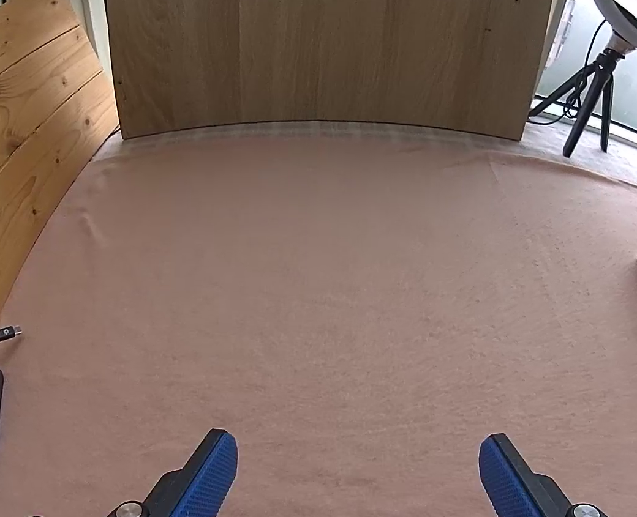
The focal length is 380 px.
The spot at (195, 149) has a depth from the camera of 42.5 cm.
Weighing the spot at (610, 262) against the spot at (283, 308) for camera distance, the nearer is the spot at (283, 308).
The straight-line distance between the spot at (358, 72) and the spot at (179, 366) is 38.5 cm.
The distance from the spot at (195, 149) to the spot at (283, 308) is 26.2 cm.
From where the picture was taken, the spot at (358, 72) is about 42.8 cm away.
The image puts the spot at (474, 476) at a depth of 18.2 cm.
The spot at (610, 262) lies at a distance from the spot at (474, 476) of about 28.4 cm.
